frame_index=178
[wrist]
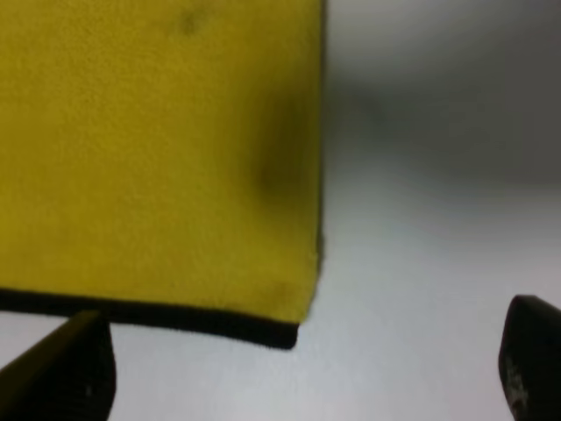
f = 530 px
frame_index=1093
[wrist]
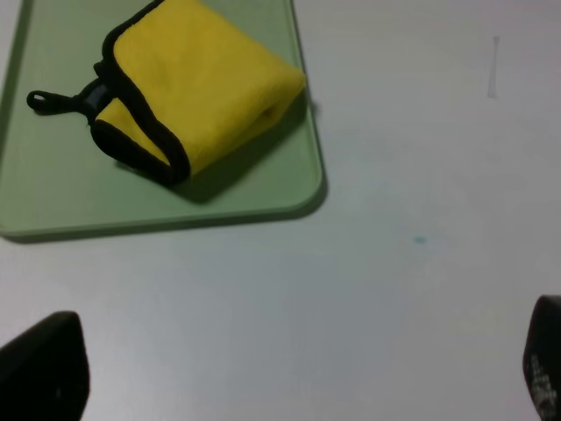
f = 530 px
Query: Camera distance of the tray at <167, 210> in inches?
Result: 15.5 inches.
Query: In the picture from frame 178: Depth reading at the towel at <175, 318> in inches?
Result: Maybe 7.9 inches.
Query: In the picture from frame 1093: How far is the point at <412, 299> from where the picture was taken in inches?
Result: Its depth is about 14.2 inches.
